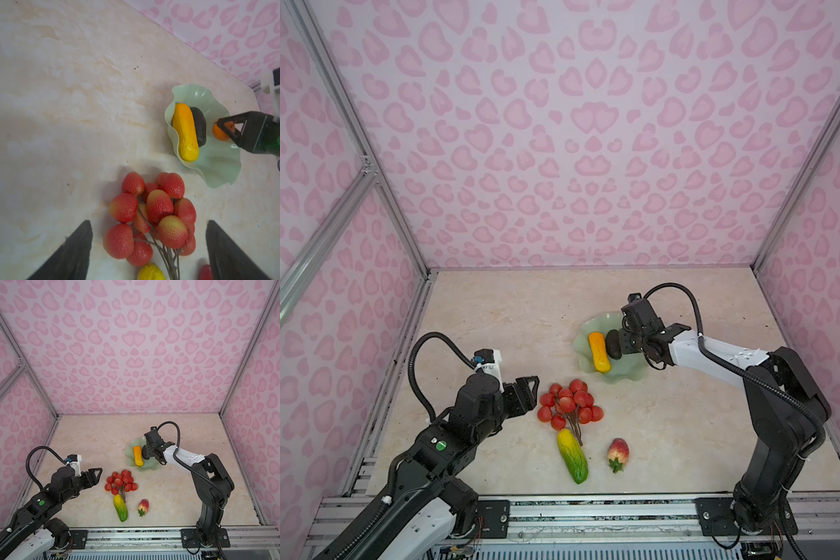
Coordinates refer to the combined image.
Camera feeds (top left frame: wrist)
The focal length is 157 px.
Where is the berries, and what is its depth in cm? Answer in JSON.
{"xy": [157, 213], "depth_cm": 21.4}
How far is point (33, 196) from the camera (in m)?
0.195
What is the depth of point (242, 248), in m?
0.366
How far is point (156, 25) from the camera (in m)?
0.485
